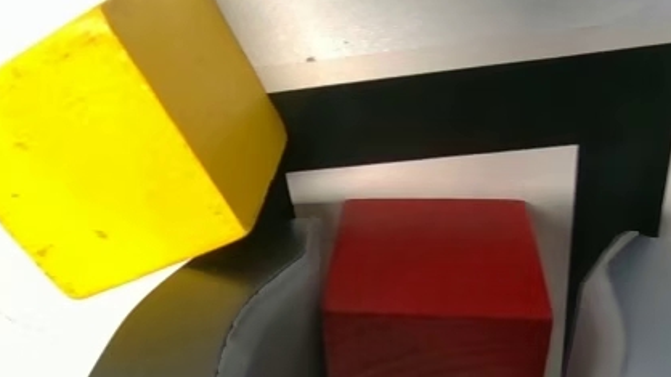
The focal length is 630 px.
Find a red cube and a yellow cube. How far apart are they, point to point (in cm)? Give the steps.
Red cube: at (435, 324), depth ≈ 10.9 cm
Yellow cube: at (105, 130), depth ≈ 9.6 cm
Difference across the image ≈ 6.1 cm
Depth difference = 10.9 - 9.6 = 1.3 cm
Total distance = √(difference across the image² + depth difference²) = √(6.1² + 1.3²) = 6.2 cm
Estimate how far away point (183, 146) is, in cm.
9.6
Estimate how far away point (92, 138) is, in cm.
9.7
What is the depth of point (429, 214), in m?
0.133
